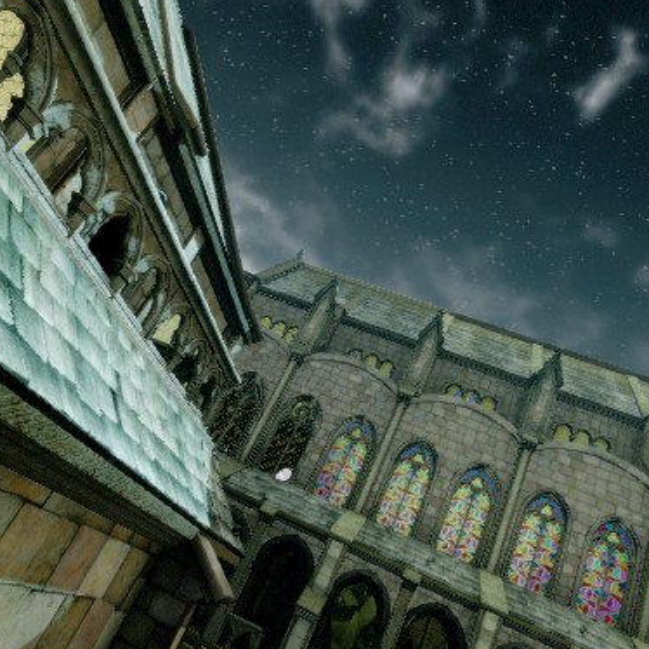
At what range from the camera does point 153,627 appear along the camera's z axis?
6510 millimetres

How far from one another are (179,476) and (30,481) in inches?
101

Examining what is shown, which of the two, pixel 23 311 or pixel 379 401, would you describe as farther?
pixel 379 401

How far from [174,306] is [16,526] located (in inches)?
138

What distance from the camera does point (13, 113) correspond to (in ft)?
13.9

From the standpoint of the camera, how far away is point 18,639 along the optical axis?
4.66m

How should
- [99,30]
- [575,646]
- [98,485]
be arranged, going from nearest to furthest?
[98,485], [99,30], [575,646]

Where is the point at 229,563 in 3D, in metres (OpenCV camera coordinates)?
(-1.58, 4.00, 8.95)

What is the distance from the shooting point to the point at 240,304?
1418 centimetres

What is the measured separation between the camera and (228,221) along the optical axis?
50.9 feet

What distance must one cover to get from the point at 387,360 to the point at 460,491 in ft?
39.4

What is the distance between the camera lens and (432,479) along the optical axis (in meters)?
25.2

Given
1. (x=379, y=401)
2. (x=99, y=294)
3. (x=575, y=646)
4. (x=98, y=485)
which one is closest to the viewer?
(x=98, y=485)

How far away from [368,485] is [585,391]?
597 inches

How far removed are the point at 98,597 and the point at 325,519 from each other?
1771 centimetres

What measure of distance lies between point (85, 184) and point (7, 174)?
1141 millimetres

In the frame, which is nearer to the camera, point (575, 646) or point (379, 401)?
point (575, 646)

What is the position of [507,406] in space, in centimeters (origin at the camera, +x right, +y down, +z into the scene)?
(999, 462, 3041)

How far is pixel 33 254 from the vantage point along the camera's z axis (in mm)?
4143

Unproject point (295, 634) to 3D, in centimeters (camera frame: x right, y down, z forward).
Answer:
(-104, 1106, 1898)

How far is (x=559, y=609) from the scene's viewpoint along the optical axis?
2146 centimetres

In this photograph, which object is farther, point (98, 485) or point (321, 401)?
point (321, 401)

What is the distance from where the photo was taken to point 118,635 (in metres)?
6.46
